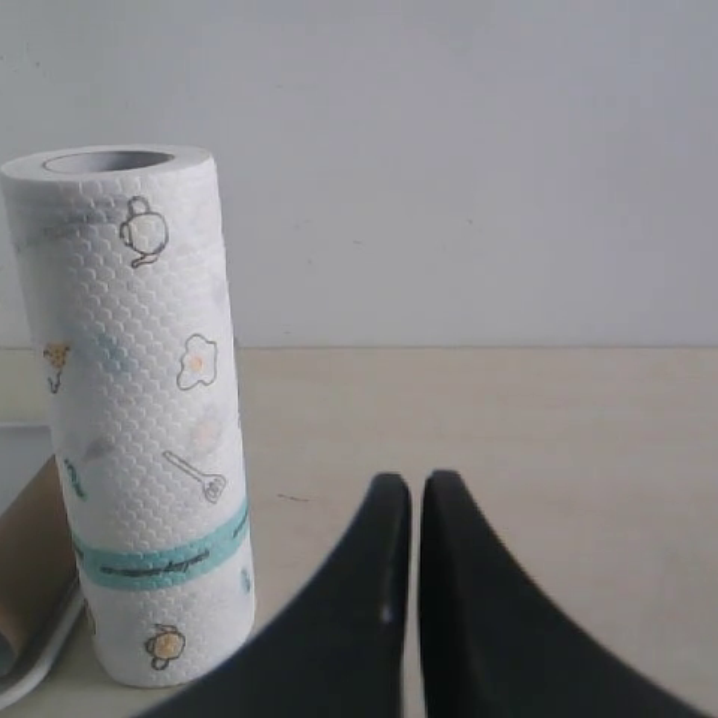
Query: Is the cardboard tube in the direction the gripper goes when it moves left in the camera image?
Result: yes
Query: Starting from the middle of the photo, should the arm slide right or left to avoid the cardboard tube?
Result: right
